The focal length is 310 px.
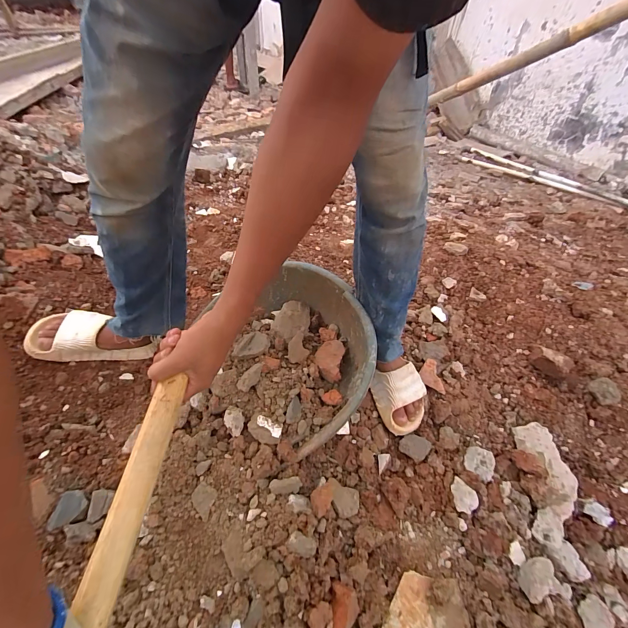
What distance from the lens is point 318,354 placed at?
0.713 metres

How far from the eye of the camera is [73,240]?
966 mm

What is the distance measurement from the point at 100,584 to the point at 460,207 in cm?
191.3

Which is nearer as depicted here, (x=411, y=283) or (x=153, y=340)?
(x=411, y=283)

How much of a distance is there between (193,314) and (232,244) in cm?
36.4

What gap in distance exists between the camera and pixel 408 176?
447 mm

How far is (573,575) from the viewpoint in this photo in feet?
2.038

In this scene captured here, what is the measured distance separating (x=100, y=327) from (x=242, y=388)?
38.0 cm

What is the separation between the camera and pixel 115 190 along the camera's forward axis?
0.480 metres

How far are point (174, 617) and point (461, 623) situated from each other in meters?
0.467

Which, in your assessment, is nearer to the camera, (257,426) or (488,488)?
(257,426)

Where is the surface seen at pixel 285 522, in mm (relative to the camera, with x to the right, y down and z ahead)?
(-50, 365, 544)

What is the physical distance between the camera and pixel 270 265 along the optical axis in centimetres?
34.1

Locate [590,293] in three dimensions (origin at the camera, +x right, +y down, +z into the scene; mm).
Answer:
(998, -76, 1122)

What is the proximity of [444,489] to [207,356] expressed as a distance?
58.6cm

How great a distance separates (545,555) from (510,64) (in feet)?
7.394

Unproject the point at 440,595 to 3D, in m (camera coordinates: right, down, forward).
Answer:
(0.213, 0.473, 0.523)

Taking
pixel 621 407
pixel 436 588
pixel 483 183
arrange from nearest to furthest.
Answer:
1. pixel 436 588
2. pixel 621 407
3. pixel 483 183

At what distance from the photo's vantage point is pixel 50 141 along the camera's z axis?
122.8cm

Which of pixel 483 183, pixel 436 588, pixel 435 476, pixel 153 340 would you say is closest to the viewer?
pixel 436 588

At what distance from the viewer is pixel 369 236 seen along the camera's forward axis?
0.572 meters

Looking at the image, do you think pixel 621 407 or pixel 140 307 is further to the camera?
pixel 621 407

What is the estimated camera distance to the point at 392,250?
55.5 centimetres
